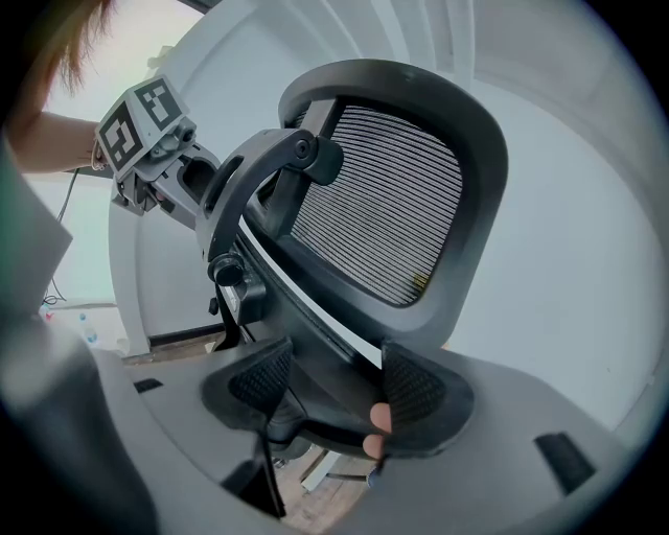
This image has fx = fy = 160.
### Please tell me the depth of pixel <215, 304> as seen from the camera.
Maybe 0.746m.

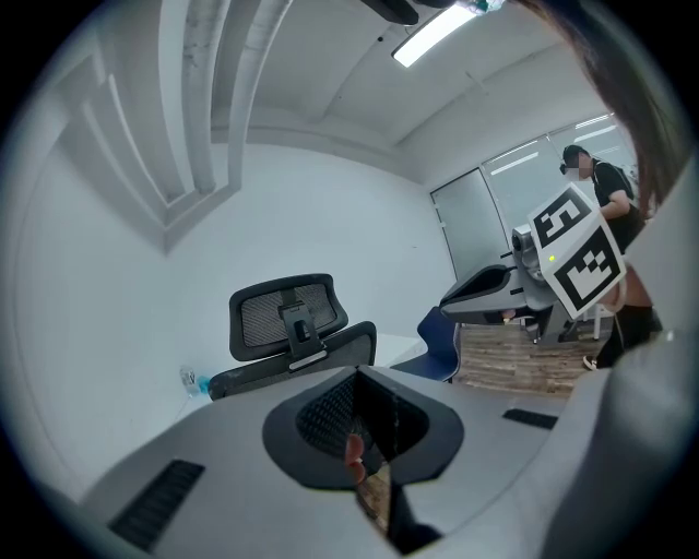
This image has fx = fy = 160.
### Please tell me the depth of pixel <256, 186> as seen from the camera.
Maybe 1.017m.

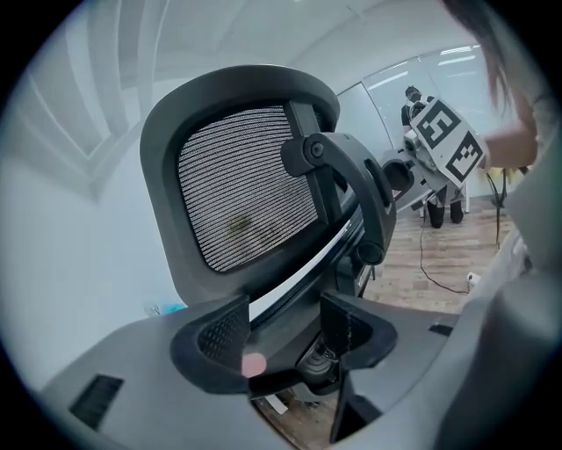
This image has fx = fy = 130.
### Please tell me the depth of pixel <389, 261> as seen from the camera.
Maybe 1.095m.

